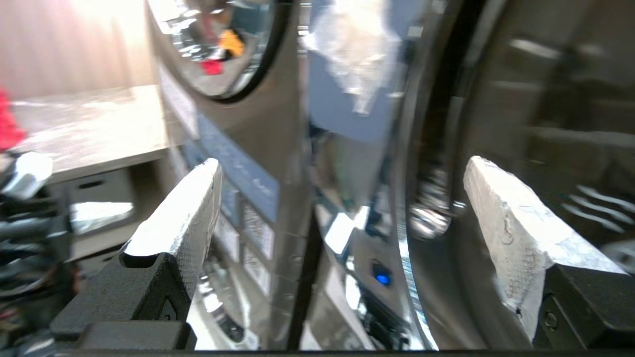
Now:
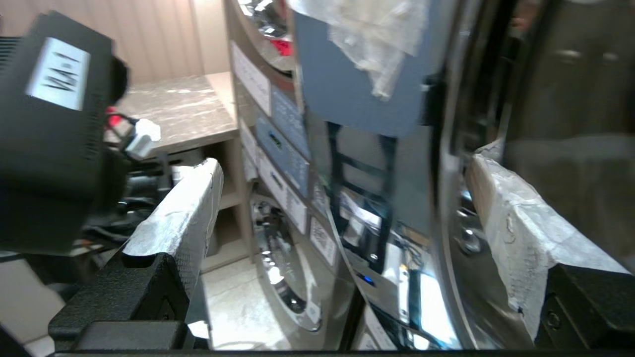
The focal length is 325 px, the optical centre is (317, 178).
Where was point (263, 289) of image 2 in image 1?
[201, 315]
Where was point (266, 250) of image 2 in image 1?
[203, 274]
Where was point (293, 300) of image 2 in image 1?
[233, 327]
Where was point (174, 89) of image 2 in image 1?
[95, 103]
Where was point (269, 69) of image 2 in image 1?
[193, 91]
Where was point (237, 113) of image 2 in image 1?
[167, 130]
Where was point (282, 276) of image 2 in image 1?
[220, 302]
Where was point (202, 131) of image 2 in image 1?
[127, 150]
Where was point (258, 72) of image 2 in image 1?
[184, 93]
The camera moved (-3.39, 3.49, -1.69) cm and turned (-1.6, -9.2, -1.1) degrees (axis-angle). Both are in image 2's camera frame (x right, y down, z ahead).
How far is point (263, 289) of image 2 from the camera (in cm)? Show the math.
In image 1: (201, 315)
Lens distortion: small
With the camera's turn undone = (201, 315) rotated by (1.6, 9.2, 1.1) degrees = (256, 297)
Disparity in y = 297 - 289 = 8 px, too small to triangulate
Depth by eye ~ 166.1 cm
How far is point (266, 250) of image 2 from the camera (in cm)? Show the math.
In image 1: (203, 274)
Lens distortion: small
With the camera's turn undone = (203, 274) rotated by (1.6, 9.2, 1.1) degrees = (258, 259)
Disparity in y = 259 - 250 = 9 px, too small to triangulate
Depth by eye ~ 132.1 cm
